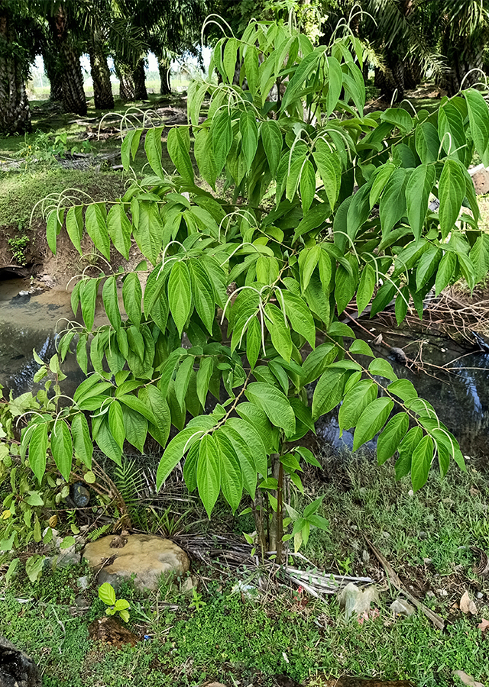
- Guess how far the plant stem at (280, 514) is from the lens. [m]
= 1.74
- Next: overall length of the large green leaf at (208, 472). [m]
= 0.14
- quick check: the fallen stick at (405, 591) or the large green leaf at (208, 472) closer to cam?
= large green leaf
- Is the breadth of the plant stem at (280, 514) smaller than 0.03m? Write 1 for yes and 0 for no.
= 1
